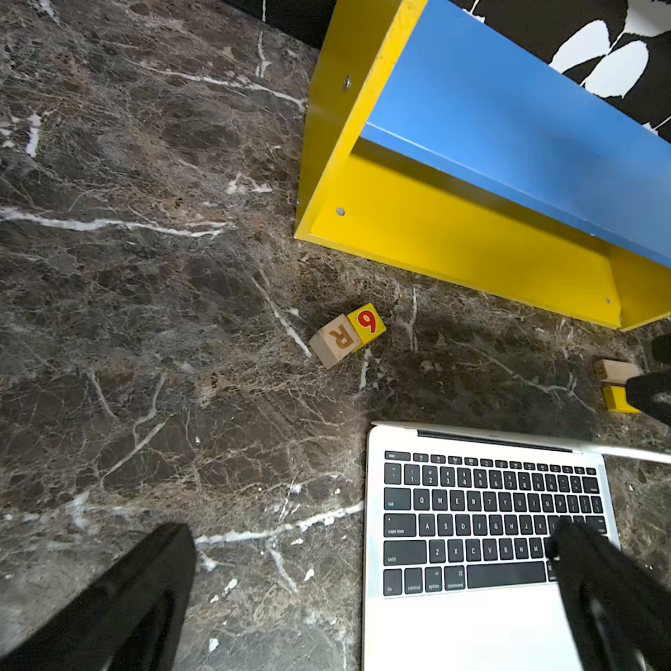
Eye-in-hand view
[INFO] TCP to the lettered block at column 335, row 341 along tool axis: 215 mm
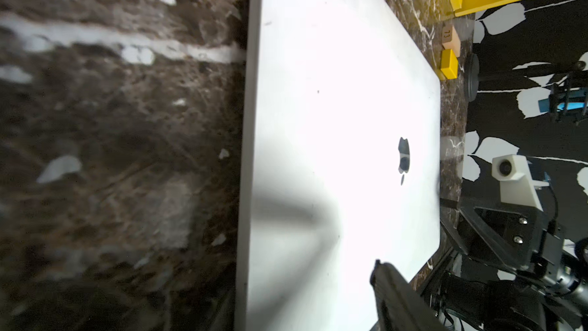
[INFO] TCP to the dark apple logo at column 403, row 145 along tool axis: 115 mm
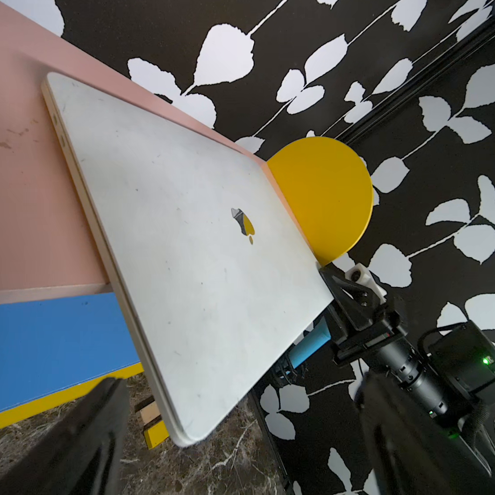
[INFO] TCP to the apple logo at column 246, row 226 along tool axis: 195 mm
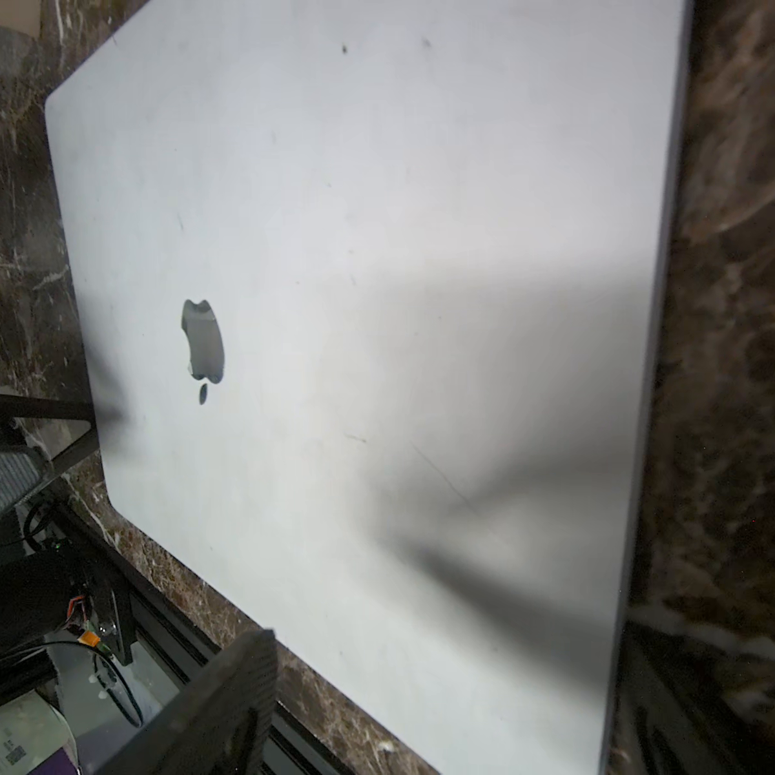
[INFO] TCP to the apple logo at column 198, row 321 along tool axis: 102 mm
